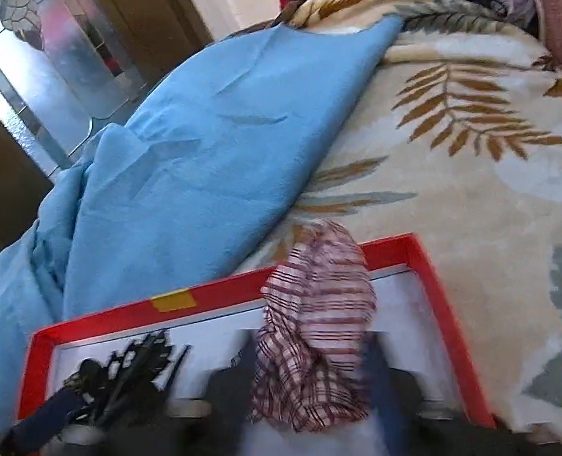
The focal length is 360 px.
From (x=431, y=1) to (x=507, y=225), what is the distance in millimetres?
300

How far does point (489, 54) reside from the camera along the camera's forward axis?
0.285 m

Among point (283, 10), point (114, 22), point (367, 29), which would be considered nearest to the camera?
point (367, 29)

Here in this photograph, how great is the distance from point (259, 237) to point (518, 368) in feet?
0.585

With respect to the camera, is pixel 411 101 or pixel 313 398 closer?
pixel 313 398

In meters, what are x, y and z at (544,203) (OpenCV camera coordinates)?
(0.160, -0.018, 0.178)

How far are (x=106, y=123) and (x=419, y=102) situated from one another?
0.788m

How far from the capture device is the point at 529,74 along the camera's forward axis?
0.263m

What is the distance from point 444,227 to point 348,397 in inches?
5.00

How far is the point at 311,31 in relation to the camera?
1.447ft

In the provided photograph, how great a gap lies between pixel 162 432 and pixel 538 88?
0.361m

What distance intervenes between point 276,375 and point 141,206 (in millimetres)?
236

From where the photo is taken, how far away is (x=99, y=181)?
1.120ft

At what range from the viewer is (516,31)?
11.33 inches

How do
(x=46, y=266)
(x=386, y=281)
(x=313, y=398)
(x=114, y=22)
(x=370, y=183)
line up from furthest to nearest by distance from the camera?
(x=114, y=22) → (x=46, y=266) → (x=370, y=183) → (x=386, y=281) → (x=313, y=398)

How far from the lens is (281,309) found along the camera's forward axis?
127 millimetres

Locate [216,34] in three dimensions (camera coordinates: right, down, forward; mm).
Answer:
(-196, -567, 938)

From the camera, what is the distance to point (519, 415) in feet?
0.379

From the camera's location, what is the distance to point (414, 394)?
7.6 centimetres

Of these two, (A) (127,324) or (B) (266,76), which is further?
(B) (266,76)

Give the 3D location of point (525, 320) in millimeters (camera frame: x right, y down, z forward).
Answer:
(119, 44, 143)

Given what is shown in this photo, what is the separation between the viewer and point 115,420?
124 mm

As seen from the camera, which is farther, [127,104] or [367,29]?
[127,104]
